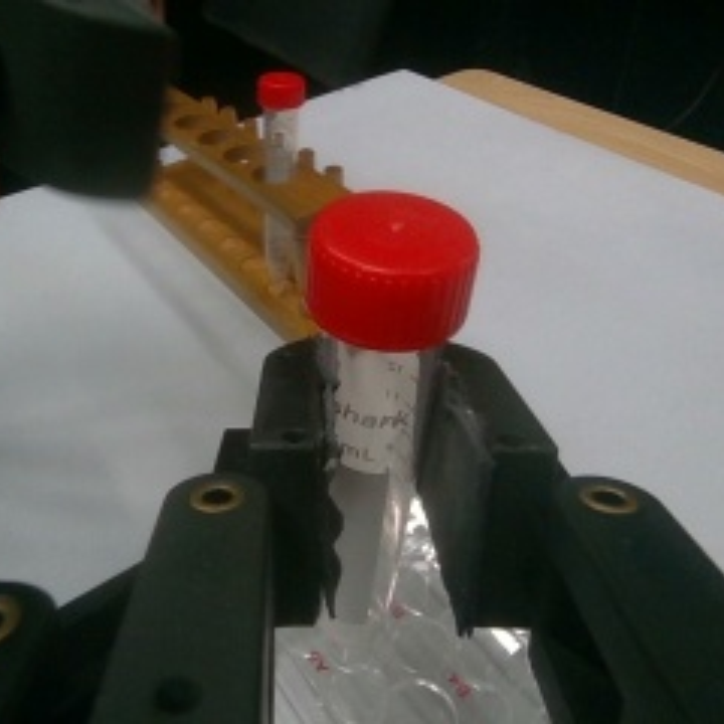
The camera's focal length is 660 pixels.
[INFO] the red cap @ column 393, row 254_width: 2 centimetres
[INFO] camera range to the red cap @ column 393, row 254: 7 centimetres
